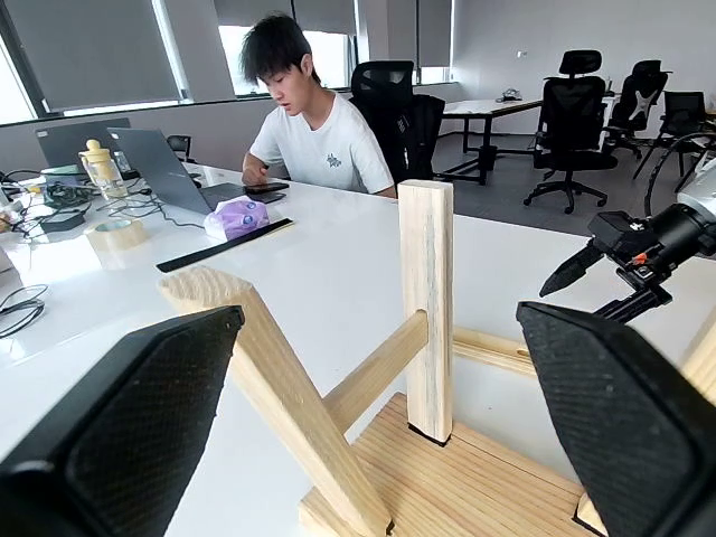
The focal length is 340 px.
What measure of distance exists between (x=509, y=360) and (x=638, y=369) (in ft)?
1.166

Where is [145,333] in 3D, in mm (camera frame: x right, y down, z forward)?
(-45, 9, 69)

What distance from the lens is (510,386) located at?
372 mm

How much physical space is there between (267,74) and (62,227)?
70.0 centimetres

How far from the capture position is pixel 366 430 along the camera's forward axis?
310 millimetres

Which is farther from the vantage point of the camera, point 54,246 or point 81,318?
point 54,246

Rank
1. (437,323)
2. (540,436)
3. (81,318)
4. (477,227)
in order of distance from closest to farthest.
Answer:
(437,323), (540,436), (81,318), (477,227)

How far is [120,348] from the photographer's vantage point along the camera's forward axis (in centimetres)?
6.4

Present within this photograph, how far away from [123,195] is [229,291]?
1345mm

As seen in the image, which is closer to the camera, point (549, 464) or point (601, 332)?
point (601, 332)

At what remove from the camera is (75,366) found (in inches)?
17.54

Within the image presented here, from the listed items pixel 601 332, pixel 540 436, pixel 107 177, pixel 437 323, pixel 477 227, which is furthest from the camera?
pixel 107 177

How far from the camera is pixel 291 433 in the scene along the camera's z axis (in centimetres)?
15.8

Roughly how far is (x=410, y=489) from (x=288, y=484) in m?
0.110

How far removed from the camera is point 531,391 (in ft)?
1.200

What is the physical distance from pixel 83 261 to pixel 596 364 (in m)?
0.945

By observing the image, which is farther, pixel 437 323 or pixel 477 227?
pixel 477 227

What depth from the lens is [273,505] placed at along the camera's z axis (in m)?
0.283

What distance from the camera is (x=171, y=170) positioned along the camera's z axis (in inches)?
33.78

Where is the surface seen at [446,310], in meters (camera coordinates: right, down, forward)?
(0.057, 0.015, 0.250)

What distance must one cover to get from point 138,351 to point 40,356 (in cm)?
58.2

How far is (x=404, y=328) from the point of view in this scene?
0.245m

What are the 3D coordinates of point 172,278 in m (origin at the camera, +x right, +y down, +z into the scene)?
(-0.073, -0.004, 0.127)
